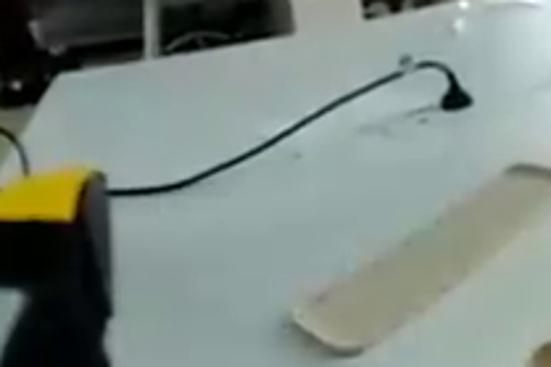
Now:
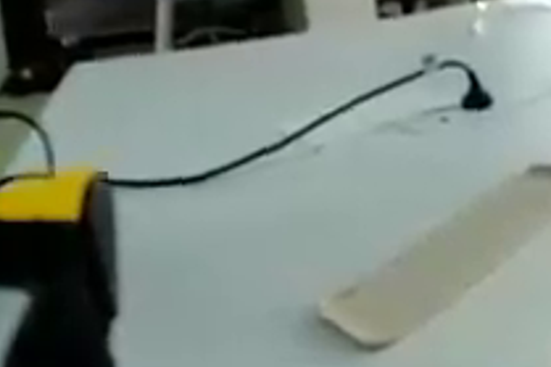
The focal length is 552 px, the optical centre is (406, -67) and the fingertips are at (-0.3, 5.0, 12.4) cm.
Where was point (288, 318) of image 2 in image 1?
[269, 322]
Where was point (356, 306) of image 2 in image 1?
[327, 312]
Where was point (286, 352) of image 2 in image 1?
[267, 357]
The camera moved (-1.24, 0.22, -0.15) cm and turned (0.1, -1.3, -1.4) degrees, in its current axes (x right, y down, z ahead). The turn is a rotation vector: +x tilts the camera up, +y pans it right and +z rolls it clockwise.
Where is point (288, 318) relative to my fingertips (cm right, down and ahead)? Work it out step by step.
Same point in image 1: (269, 322)
Lens distortion: too large to triangulate
Depth ≈ 26.3 cm
Right of the camera ≈ -6.9 cm
Down from the camera ≈ 22.7 cm
Offset = (right, down, depth) - fingertips = (-6.9, 22.7, 26.3) - (-0.3, 5.0, 12.4) = (-6.6, 17.7, 13.9) cm
If I closed now, would that point be between the fingertips? no
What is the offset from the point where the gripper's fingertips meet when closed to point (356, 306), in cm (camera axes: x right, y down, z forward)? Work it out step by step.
Same point in image 1: (327, 312)
Lens distortion: too large to triangulate
Depth ≈ 27.4 cm
Right of the camera ≈ -3.0 cm
Down from the camera ≈ 22.2 cm
Offset = (right, down, depth) - fingertips = (-3.0, 22.2, 27.4) - (-0.3, 5.0, 12.4) = (-2.7, 17.2, 15.0) cm
If I closed now, would that point be between the fingertips? no
